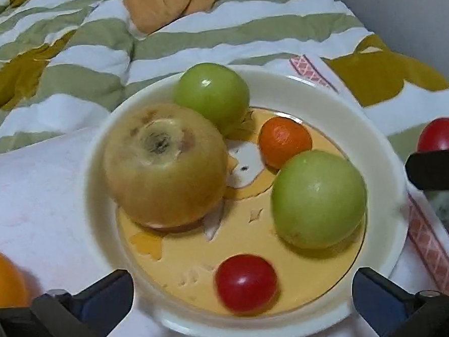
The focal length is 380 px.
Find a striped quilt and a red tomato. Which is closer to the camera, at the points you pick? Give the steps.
Striped quilt: pixel (27, 56), depth ~ 60.2 cm
Red tomato: pixel (246, 282), depth ~ 18.4 cm
Compare the depths: 18.4 < 60.2
Answer: red tomato
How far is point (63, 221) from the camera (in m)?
0.23
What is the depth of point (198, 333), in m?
0.16
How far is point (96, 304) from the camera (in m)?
0.11
